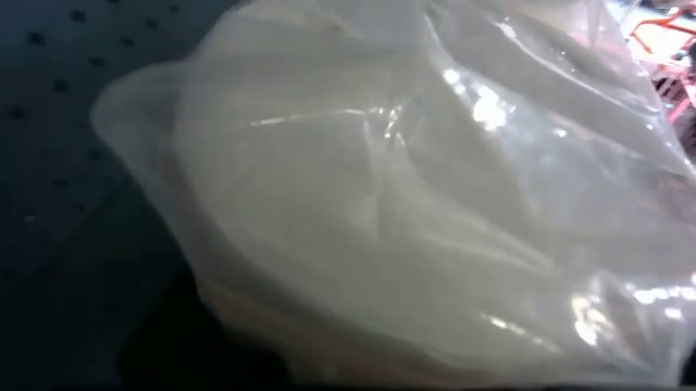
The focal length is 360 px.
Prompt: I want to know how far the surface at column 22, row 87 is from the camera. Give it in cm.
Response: 19.6 centimeters or so.

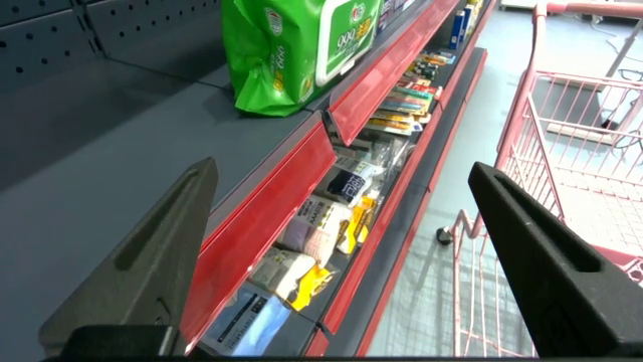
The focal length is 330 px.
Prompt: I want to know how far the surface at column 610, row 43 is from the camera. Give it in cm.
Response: 271.7 centimeters or so.

